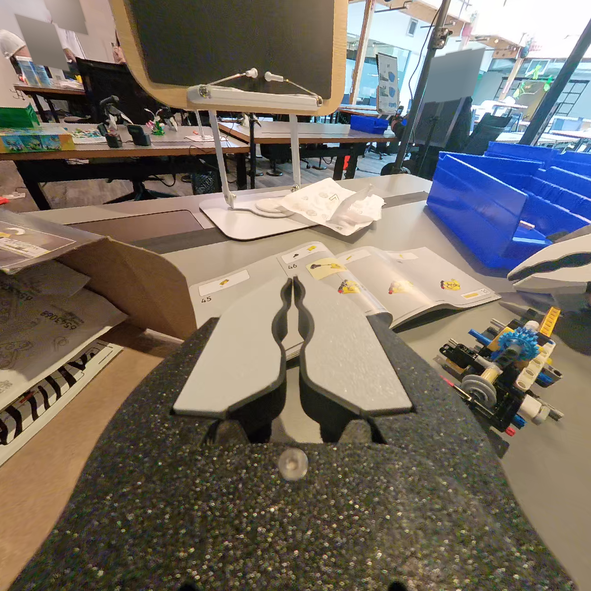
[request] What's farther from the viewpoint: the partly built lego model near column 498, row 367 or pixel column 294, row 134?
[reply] Pixel column 294, row 134.
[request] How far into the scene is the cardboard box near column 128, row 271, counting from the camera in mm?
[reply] 174 mm.
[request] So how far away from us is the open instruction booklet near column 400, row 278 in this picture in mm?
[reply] 283 mm.
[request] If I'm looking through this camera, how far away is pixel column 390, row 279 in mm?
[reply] 281 mm.
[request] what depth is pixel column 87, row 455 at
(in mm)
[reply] 144 mm.
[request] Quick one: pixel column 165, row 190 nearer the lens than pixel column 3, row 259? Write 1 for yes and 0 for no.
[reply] 0
